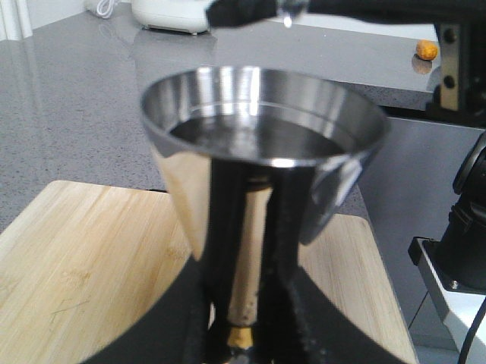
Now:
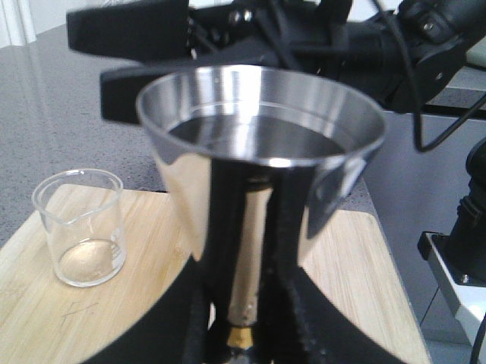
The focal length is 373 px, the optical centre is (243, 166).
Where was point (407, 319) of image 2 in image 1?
[397, 323]
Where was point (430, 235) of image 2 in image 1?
[421, 240]
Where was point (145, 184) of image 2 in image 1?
[139, 183]
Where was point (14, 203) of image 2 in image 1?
[6, 198]
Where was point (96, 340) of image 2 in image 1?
[86, 338]
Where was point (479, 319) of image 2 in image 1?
[467, 325]
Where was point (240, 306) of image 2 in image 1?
on the gripper
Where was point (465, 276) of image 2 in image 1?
[455, 282]
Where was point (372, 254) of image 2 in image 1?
[364, 258]
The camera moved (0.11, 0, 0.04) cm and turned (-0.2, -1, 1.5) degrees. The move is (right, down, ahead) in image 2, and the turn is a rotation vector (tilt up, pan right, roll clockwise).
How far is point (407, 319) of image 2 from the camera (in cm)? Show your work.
Same point in image 1: (397, 323)
Lens distortion: small
With the camera's turn undone = (397, 323) rotated by (0.2, 1, -1.5) degrees = (409, 318)
Shift in x = 409 - 407 = 2 px, too small to triangulate
Depth by eye ≈ 23.7 cm
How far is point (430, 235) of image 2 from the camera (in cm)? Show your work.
Same point in image 1: (421, 240)
Lens distortion: small
With the camera's turn undone = (421, 240) rotated by (0.2, 1, -1.5) degrees = (431, 234)
Shift in x = 431 - 430 = 1 px, too small to triangulate
Depth by eye ≈ 49.0 cm
